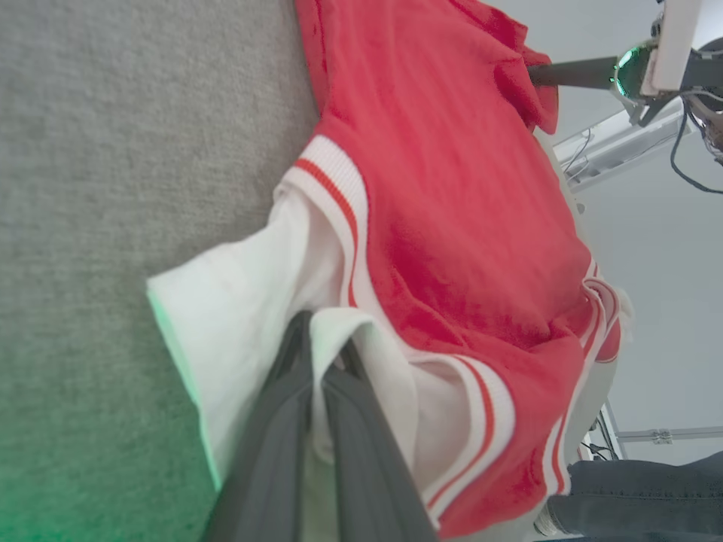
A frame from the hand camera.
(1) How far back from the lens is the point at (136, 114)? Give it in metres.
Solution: 0.079
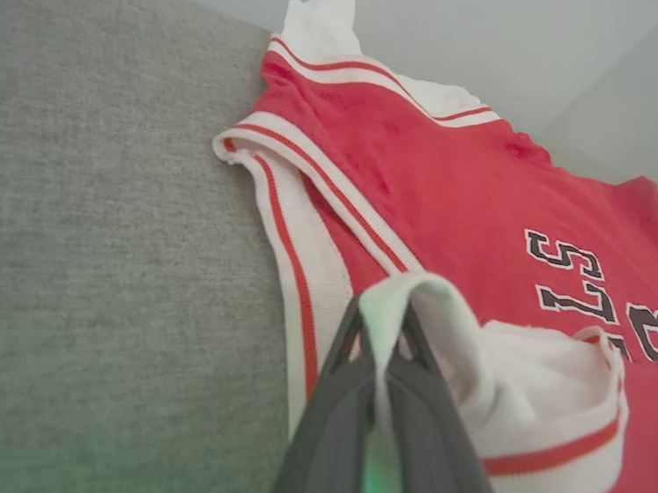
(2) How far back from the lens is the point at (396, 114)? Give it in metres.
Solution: 0.221
